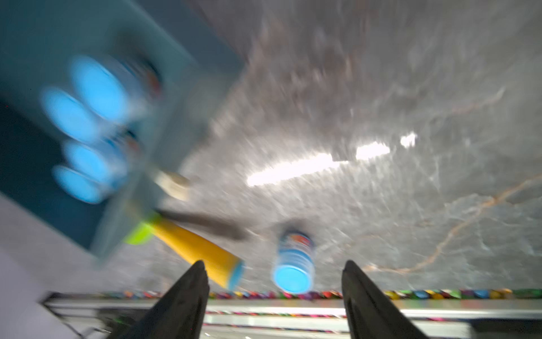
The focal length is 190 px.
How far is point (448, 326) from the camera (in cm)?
18.6
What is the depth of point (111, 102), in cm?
11.4
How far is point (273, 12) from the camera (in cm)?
10.9
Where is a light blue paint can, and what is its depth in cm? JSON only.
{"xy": [294, 267], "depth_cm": 14.9}
